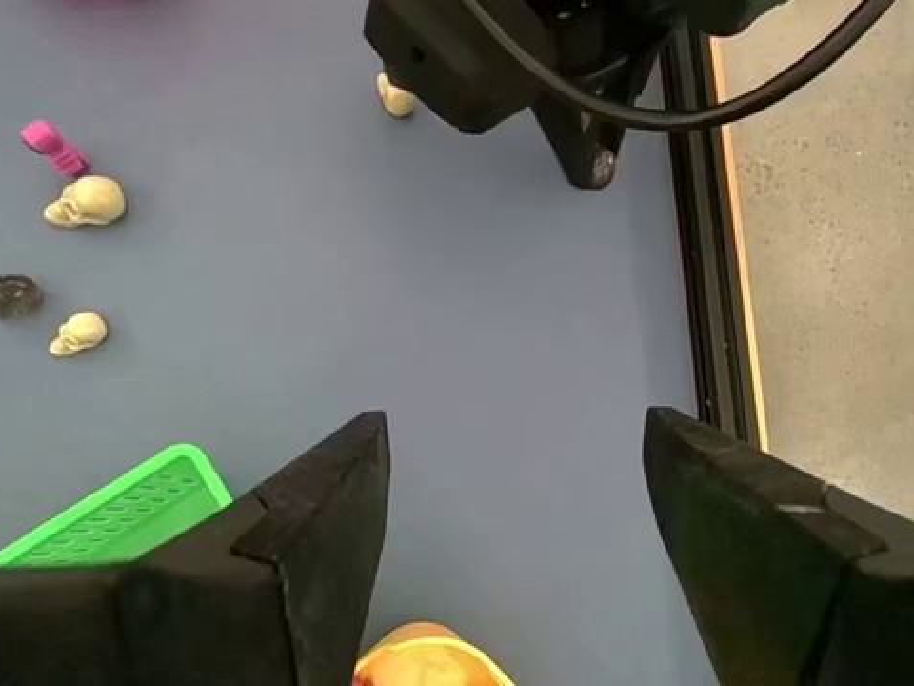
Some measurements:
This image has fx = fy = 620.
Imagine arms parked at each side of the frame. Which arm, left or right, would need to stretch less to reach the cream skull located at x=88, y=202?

Left.

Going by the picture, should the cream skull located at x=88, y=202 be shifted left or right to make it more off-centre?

Left.

